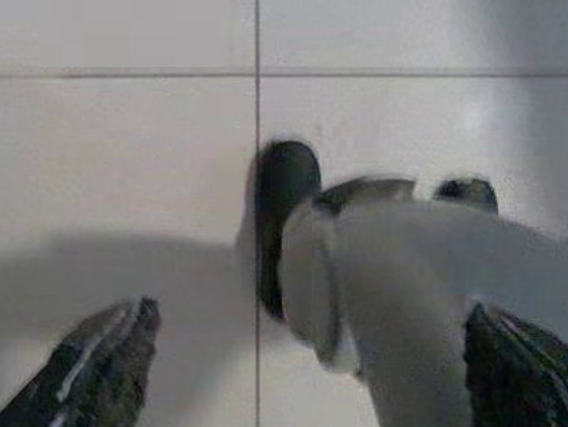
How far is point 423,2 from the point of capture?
2.056 feet

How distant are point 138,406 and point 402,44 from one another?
22.82 inches

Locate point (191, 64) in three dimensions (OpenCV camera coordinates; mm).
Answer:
(-94, -151, 584)

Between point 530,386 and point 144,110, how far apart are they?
0.537m

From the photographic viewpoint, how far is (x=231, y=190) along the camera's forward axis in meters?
0.601

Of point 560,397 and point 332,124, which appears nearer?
point 560,397

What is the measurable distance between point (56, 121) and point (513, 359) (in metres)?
0.551

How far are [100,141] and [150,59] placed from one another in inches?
3.82

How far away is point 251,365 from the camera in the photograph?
0.627 meters

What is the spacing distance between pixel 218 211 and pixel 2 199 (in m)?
0.219

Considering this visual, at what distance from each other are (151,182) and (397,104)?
0.271 metres

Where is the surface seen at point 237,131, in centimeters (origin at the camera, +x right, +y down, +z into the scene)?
(-4.9, -8.4, 59.8)

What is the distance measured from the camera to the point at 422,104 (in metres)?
0.633

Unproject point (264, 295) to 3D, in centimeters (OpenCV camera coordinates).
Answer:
(-2.2, 8.7, 61.4)

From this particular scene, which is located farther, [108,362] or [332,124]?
[332,124]

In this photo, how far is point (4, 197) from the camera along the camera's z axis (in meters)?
0.560

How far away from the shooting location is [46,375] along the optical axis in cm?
8.2

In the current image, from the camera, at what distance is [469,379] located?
11.1 centimetres

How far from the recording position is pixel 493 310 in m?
0.109

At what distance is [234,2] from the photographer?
23.14 inches

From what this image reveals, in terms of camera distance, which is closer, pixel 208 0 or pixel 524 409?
pixel 524 409
